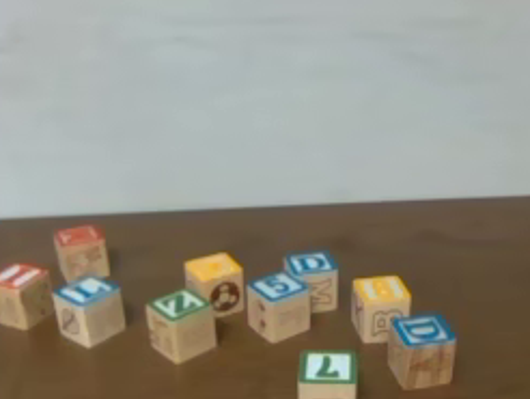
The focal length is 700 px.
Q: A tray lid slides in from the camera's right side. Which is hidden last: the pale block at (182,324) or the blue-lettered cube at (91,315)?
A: The blue-lettered cube.
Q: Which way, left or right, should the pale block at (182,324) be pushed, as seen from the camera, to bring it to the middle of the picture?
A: Right.
